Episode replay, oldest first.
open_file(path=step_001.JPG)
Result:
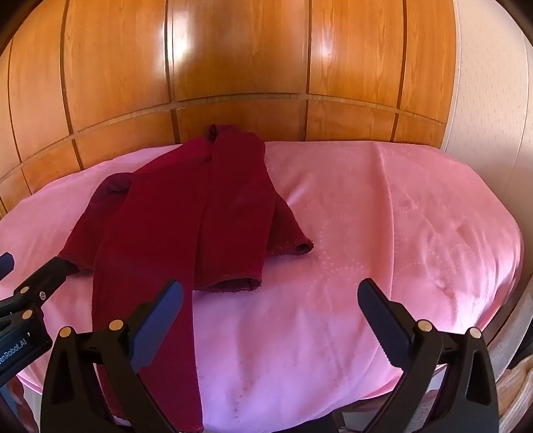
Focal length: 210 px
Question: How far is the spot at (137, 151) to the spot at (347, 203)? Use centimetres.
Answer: Approx. 64.6 centimetres

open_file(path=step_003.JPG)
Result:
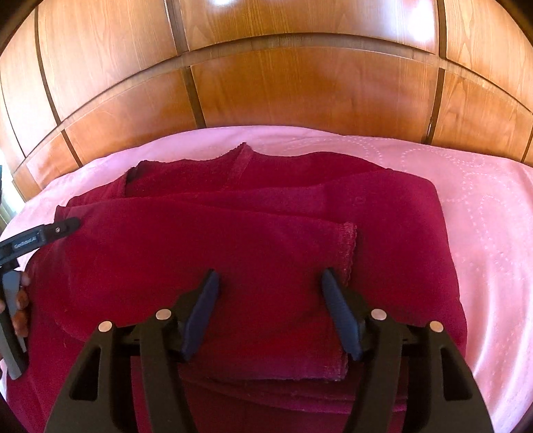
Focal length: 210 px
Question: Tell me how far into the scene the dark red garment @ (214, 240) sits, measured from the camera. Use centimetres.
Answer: Approx. 12.4 centimetres

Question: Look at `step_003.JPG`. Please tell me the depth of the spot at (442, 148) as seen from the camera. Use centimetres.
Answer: Approx. 22.2 centimetres

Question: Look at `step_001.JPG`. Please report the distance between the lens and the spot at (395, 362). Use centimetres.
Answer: Approx. 5.9 centimetres

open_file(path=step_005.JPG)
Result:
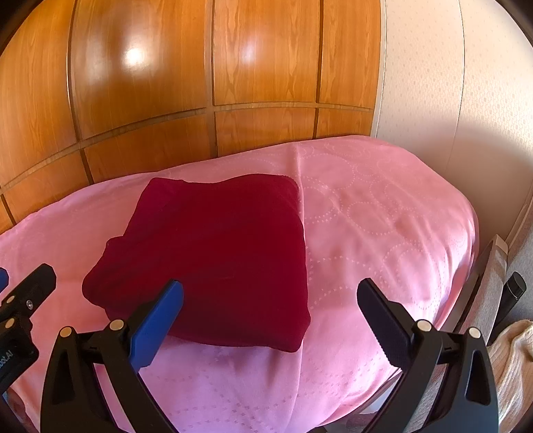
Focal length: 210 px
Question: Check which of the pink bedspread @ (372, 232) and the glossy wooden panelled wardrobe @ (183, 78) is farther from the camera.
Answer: The glossy wooden panelled wardrobe

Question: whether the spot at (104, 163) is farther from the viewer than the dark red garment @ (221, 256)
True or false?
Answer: True

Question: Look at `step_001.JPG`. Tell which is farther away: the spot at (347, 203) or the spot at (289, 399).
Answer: The spot at (347, 203)

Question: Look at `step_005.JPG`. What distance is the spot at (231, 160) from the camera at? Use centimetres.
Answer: Approx. 53.2 centimetres

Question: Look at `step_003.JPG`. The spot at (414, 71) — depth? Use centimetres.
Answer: Approx. 20.0 centimetres

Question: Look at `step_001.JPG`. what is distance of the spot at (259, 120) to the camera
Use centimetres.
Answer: Approx. 61.7 centimetres

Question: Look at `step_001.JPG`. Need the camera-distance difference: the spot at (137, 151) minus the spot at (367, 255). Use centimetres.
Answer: Approx. 32.3 centimetres

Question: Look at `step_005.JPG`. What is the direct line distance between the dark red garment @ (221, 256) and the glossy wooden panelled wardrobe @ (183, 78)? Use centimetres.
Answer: Approx. 50.4 centimetres

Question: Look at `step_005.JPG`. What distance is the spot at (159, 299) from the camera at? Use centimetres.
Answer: Approx. 8.3 centimetres

